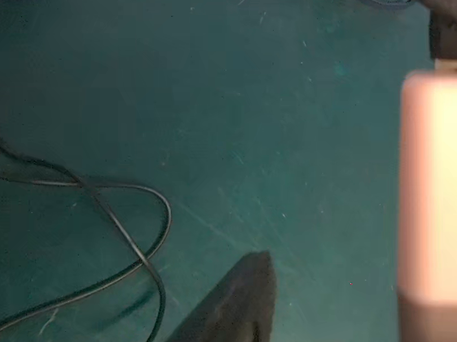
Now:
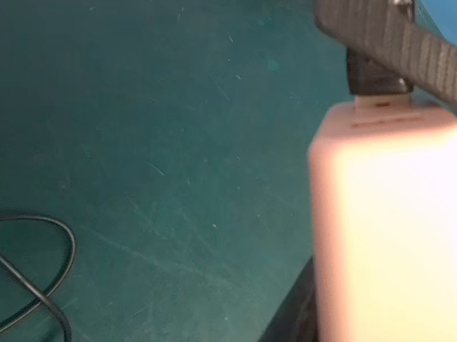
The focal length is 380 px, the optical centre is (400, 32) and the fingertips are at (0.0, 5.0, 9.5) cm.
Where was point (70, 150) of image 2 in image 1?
[170, 132]
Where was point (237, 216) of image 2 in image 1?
[304, 209]
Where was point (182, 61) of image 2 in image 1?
[262, 60]
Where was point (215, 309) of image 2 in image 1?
[281, 294]
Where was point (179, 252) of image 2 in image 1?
[253, 235]
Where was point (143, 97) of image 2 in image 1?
[229, 90]
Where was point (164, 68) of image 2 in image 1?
[247, 65]
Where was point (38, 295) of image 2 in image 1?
[140, 257]
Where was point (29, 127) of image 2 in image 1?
[141, 108]
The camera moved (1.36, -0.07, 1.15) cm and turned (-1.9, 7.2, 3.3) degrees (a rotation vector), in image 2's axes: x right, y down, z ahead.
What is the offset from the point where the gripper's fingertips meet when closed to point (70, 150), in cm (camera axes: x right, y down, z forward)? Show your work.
Match in image 1: (170, 132)
Lens distortion: small
With the camera's turn undone = (170, 132) rotated by (1.9, -7.2, -3.3) degrees = (108, 142)
Shift in x = 108 - 70 = 38 px
Pixels from centre = 108 - 400 = -292 px
Depth = (focal length * move right - pixels from centre * move ahead) / shift = (380 * 1.36 - (-292) * 1.15) / 38 = (516.8 - (-335.8)) / 38 = 852.6 / 38 = 22.4 cm
Right of the camera ~ -19.5 cm
Down from the camera ~ 6.5 cm
From the fingertips = (right, down, depth) - fingertips = (-19.5, 6.5, 22.4) - (0.0, 5.0, 9.5) = (-19.5, 1.5, 12.9) cm
Is that point where the fingertips would close? no
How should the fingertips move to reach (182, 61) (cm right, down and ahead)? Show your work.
Match in image 1: (262, 60)
Lens distortion: small
With the camera's turn undone = (262, 60) rotated by (1.9, -7.2, -3.3) degrees = (207, 58)
Shift in x = 207 - 182 = 25 px
Pixels from centre = 207 - 400 = -193 px
Depth = (focal length * move right - pixels from centre * move ahead) / shift = (380 * 1.36 - (-193) * 1.15) / 25 = (516.8 - (-221.95)) / 25 = 738.75 / 25 = 29.6 cm
Right of the camera ~ -17.0 cm
Down from the camera ~ 2.0 cm
From the fingertips = (right, down, depth) - fingertips = (-17.0, 2.0, 29.6) - (0.0, 5.0, 9.5) = (-17.0, -3.0, 20.1) cm
Is that point where the fingertips would close? no
